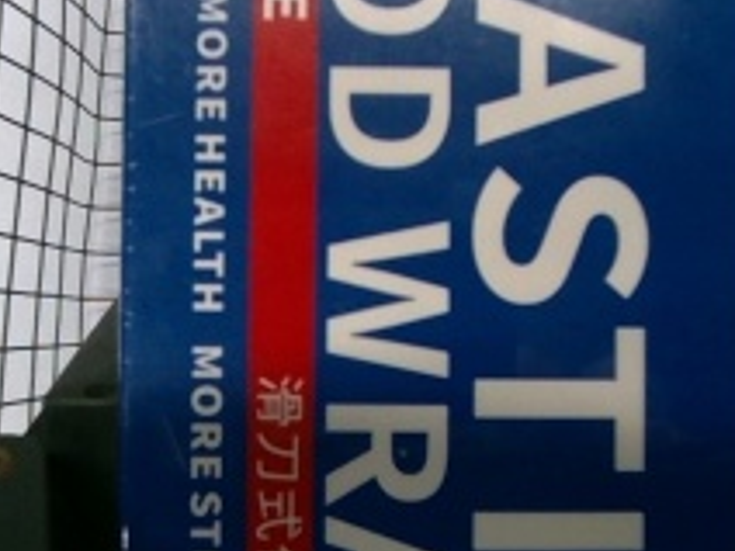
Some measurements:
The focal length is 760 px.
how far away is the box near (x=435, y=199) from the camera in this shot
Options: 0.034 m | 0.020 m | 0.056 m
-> 0.056 m
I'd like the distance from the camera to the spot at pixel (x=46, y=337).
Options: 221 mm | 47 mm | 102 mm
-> 221 mm
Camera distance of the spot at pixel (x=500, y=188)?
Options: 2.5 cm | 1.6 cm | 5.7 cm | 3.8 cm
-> 5.7 cm
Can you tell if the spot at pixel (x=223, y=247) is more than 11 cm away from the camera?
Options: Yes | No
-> No
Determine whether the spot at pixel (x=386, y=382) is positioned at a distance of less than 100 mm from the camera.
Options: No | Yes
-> Yes
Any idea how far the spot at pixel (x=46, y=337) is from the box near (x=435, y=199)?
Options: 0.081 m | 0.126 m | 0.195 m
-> 0.195 m
